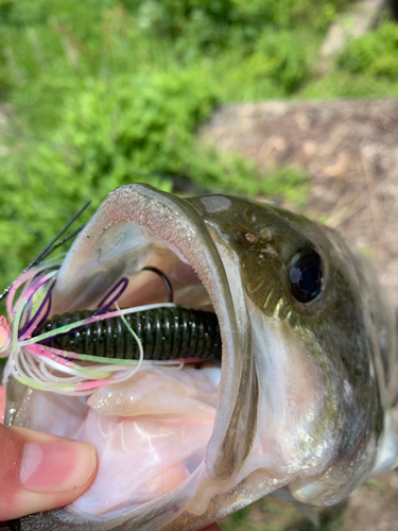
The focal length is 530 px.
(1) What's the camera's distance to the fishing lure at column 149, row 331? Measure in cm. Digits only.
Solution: 15.1
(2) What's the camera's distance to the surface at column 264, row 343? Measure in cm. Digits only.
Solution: 13.4
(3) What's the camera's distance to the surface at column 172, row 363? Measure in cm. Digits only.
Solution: 16.2
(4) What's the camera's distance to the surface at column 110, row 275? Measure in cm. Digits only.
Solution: 15.6
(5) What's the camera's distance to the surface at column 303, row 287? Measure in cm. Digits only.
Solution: 14.7
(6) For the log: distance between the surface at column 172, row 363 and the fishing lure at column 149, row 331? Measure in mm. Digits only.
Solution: 17
